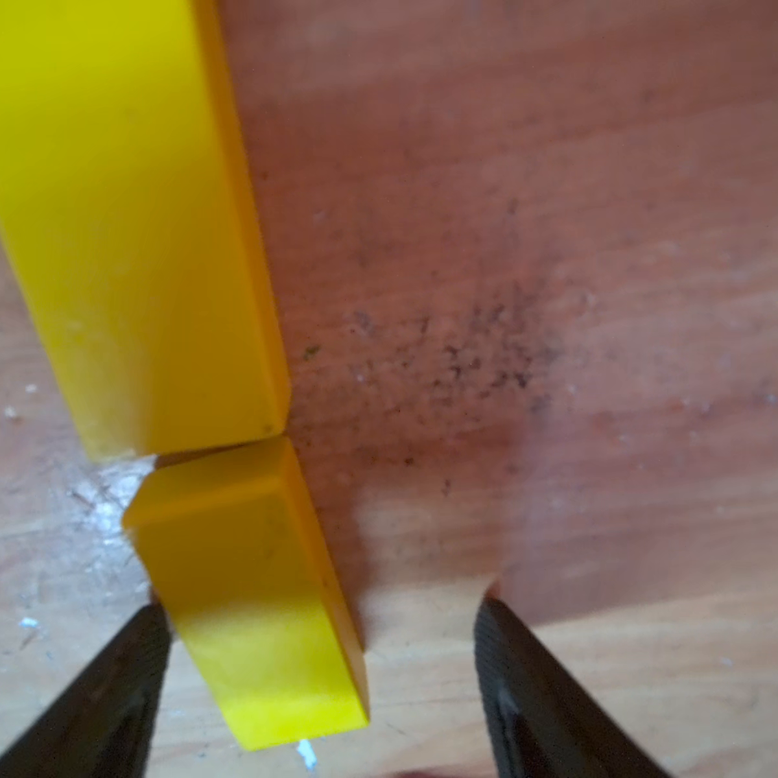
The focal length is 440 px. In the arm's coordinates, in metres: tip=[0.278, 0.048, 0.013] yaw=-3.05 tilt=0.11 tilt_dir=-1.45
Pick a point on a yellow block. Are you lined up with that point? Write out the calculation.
Yellow block: pixel (87, 90)
Going straight down, the gripper lands at: (327, 629)
Gap right in the image ≈ -0.029 m
Gap up in the image ≈ 0.093 m
Image right, in the arm's axes = (cos(yaw), sin(yaw)) = (cos(-3.05), sin(-3.05)) = (-0.996, -0.091)
Image up, in the arm's axes = (-sin(yaw), cos(yaw)) = (0.091, -0.996)
Move = gap right * image right + gap up * image up = -0.029 * (-0.996, -0.091) + 0.093 * (0.091, -0.996) = (0.037, -0.090) m
New position = tip + move = (0.278, 0.048) + (0.037, -0.090) = (0.315, -0.042) m
Length of the move = sqrt(0.037^2 + (-0.090)^2) = 0.097 m
Lined up (within 0.02 m)? 0.097 >= 0.02, so no
